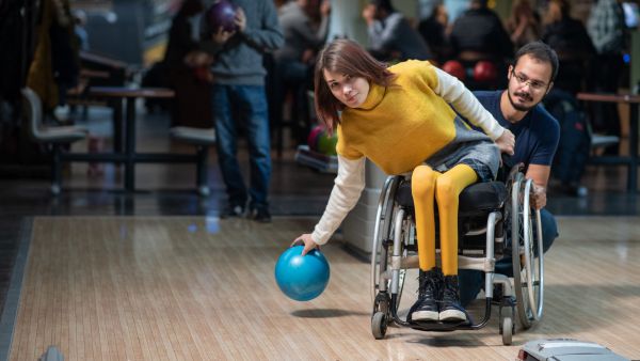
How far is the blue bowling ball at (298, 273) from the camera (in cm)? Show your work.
Edge pixels: (274, 272), (330, 272)
Actual size ≈ 21.9 cm
Size in the image = 330 - 274 = 56 px
Focal length ≈ 1210 px
Distance = focal length · actual size / size in the image = 1210 · 21.9 / 56 = 473.2 cm
